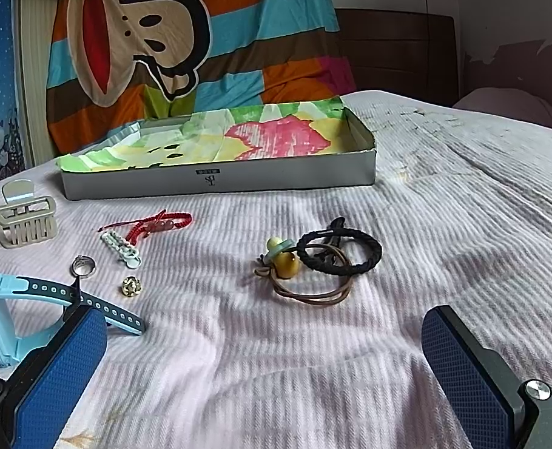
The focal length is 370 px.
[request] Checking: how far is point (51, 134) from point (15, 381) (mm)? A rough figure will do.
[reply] 1642mm
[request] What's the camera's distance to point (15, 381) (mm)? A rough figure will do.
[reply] 65mm
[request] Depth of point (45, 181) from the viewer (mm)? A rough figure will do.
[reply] 384mm
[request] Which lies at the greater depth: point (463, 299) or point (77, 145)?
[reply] point (77, 145)
